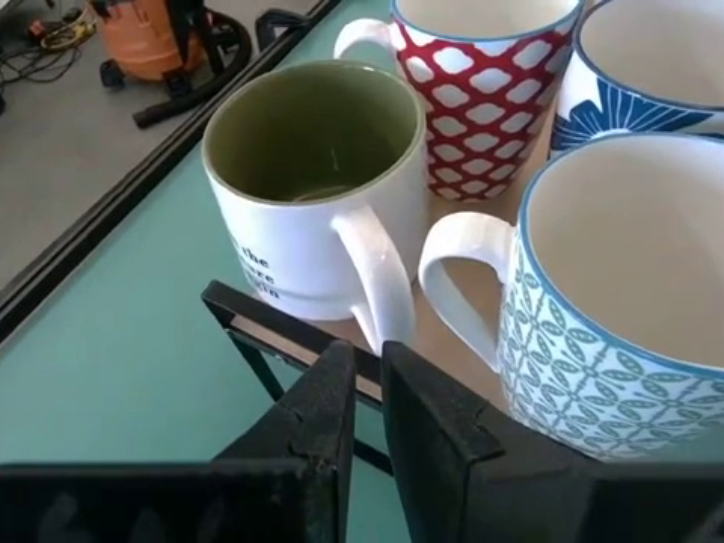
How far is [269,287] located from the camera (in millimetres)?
228

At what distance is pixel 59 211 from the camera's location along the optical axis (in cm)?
172.4

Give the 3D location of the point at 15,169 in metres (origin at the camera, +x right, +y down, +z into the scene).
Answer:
(-1.434, -0.423, 1.901)

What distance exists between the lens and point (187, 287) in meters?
0.453

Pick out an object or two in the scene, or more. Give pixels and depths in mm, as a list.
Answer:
- patterned mug [659,302]: 177 mm
- olive-lined mug [317,180]: 262 mm

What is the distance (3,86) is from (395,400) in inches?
117.99

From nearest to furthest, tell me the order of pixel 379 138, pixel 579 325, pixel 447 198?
pixel 579 325, pixel 379 138, pixel 447 198

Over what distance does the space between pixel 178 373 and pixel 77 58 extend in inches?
103.74

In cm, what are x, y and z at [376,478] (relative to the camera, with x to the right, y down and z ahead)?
(0.9, 14.6, 34.3)

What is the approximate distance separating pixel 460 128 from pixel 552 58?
4.6 centimetres

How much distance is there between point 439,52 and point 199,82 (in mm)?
2150

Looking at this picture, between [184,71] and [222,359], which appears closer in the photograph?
[222,359]

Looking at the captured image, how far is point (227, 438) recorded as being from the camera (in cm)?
36.6

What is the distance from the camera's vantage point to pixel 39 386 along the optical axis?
0.404m

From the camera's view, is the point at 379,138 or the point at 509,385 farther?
the point at 379,138

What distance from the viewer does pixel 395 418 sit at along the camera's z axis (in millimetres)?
88

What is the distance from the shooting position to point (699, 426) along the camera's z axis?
0.137 metres

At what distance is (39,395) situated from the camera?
1.307 ft
